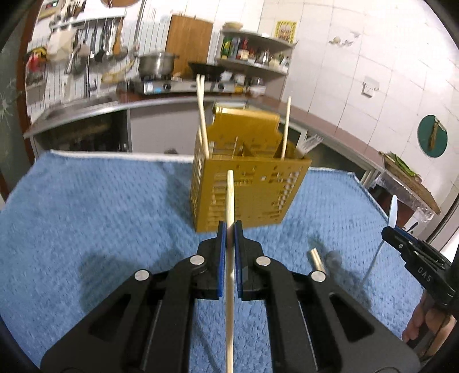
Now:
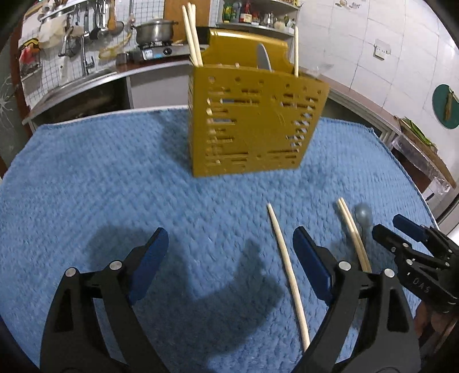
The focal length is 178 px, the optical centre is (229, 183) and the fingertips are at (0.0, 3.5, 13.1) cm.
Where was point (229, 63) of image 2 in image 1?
[230, 138]
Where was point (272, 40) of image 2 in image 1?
[266, 114]
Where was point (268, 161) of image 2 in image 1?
[256, 221]
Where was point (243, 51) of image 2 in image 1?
[241, 126]
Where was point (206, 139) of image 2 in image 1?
[209, 207]
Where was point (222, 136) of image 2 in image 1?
[221, 205]
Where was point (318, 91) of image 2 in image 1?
[300, 167]
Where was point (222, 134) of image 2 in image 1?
[222, 204]
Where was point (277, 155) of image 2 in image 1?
[263, 215]
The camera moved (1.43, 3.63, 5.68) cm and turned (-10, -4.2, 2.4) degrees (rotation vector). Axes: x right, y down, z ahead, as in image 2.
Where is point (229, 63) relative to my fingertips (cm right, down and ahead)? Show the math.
Same point in image 1: (230, 138)
Lens distortion: too large to triangulate
Depth by eye ≈ 18.2 cm
Right of the camera ≈ 0.0 cm
Down from the camera ≈ -14.7 cm
From the fingertips = (right, down, depth) - fingertips = (0.0, -14.7, 18.2) - (0.0, 3.5, 13.1) = (0.0, -18.2, 5.1) cm
Between the fingers? no
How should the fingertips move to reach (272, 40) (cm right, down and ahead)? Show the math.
Same point in image 1: (266, 114)
Lens distortion: too large to triangulate
Depth by eye ≈ 17.1 cm
Right of the camera ≈ 5.6 cm
Down from the camera ≈ -18.7 cm
From the fingertips = (right, down, depth) - fingertips = (5.6, -18.7, 17.1) - (0.0, 3.5, 13.1) = (5.6, -22.2, 4.0) cm
Between the fingers? no
